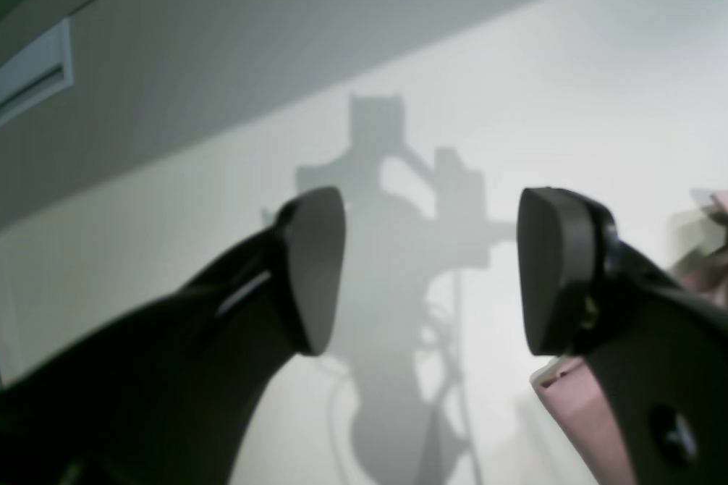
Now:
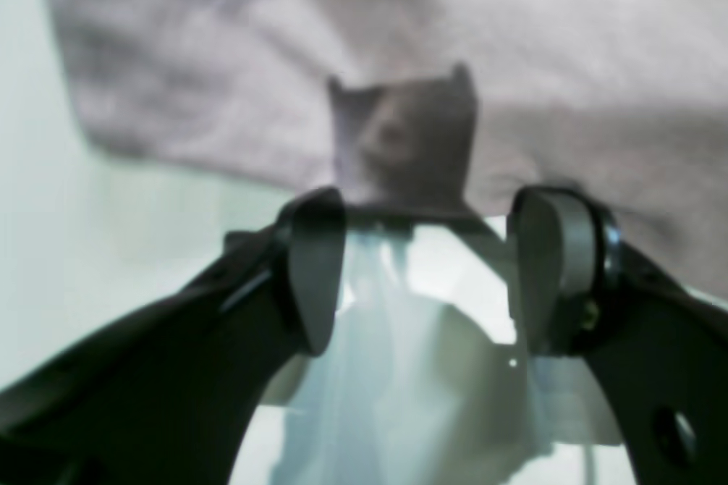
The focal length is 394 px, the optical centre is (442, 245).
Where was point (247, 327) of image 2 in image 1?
on the gripper
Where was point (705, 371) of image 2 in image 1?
on the gripper
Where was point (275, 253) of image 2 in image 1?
on the gripper
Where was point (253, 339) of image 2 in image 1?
on the gripper
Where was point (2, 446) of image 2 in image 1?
on the gripper
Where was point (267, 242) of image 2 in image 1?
on the gripper
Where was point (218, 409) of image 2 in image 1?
on the gripper
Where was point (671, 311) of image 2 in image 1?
on the gripper
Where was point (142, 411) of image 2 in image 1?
on the gripper
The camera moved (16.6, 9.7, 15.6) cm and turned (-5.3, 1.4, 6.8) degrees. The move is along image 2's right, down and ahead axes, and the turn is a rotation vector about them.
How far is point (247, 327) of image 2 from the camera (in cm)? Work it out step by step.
In image 1: it moves with the camera, so can't triangulate
Estimated depth ≈ 7.4 cm
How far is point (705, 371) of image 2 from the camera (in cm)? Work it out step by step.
In image 1: it moves with the camera, so can't triangulate
Estimated depth ≈ 6.0 cm
